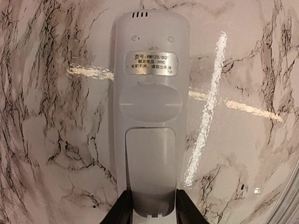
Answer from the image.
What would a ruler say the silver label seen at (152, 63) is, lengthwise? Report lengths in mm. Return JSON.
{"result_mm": 28}
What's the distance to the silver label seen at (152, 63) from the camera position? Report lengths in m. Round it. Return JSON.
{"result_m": 0.08}
